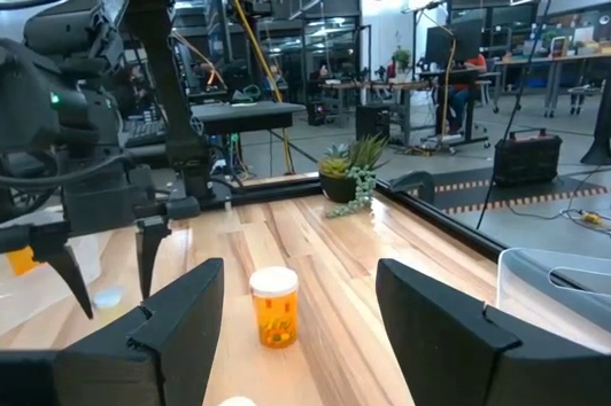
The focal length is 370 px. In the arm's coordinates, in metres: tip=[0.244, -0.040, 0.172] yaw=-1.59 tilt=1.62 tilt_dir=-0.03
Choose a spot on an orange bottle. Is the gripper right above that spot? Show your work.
Orange bottle: pixel (275, 309)
Where the gripper would land: below the picture
Error right in the picture ≈ -0.017 m
Error up in the picture ≈ 0.201 m
Picture right, in the arm's axes = (cos(yaw), sin(yaw)) = (cos(-1.59), sin(-1.59)) = (-0.019, -1.000)
Picture up, in the arm's axes = (-sin(yaw), cos(yaw)) = (1.000, -0.019)
Move = error right · picture right + error up · picture up = -0.017 · (-0.019, -1.000) + 0.201 · (1.000, -0.019) = (0.201, 0.013) m
Goal = tip + move = (0.244, -0.040) + (0.201, 0.013) = (0.445, -0.027) m
Length of the move = √(0.201² + 0.013²) = 0.201 m
Lined up (within 0.02 m)? 0.201 ≥ 0.02, so no
